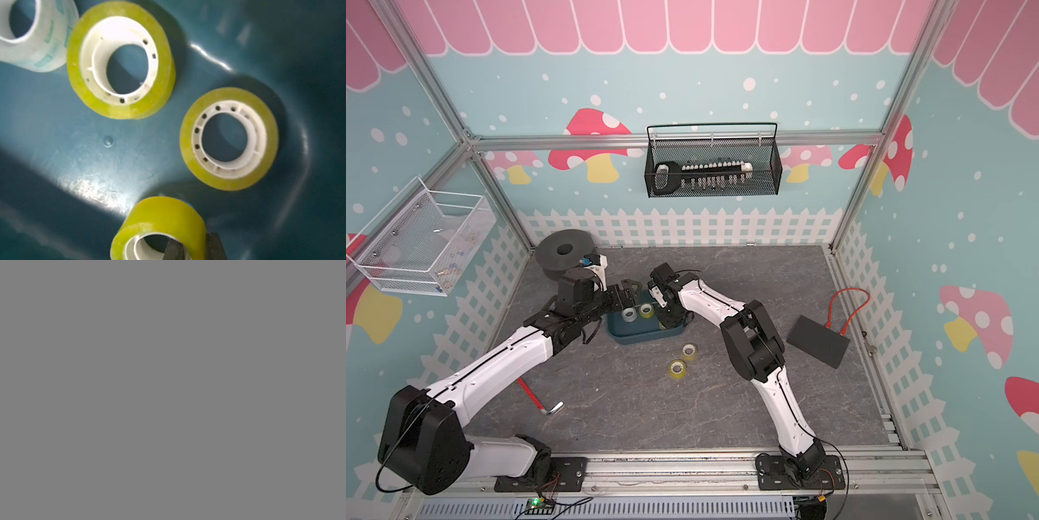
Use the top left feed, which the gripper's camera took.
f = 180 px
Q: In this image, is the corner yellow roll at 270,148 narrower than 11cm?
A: Yes
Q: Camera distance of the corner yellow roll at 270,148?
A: 8.9cm
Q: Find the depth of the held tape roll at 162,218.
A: 8.5cm
